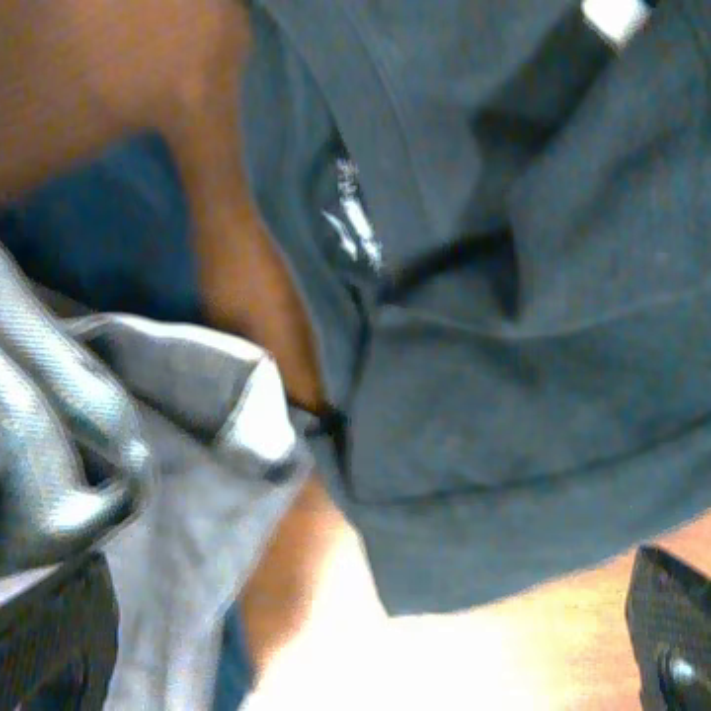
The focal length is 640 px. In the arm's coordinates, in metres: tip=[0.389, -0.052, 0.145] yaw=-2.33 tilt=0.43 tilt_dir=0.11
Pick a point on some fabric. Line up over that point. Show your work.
Fabric: pixel (640, 247)
Spot straight below the gripper: (504, 389)
Gap right in the picture ≈ 0.040 m
Gap up in the picture ≈ 0.048 m
Picture right, in the arm's axes = (cos(yaw), sin(yaw)) = (cos(-2.33), sin(-2.33)) = (-0.688, -0.725)
Picture up, in the arm's axes = (-sin(yaw), cos(yaw)) = (0.725, -0.688)
Move = gap right × picture right + gap up × picture up = 0.040 × (-0.688, -0.725) + 0.048 × (0.725, -0.688) = (0.007, -0.062) m
Goal = tip + move = (0.389, -0.052) + (0.007, -0.062) = (0.396, -0.114) m
Length of the move = √(0.007² + (-0.062)²) = 0.062 m
Lined up before the move (within 0.02 m)? 0.062 ≥ 0.02, so no
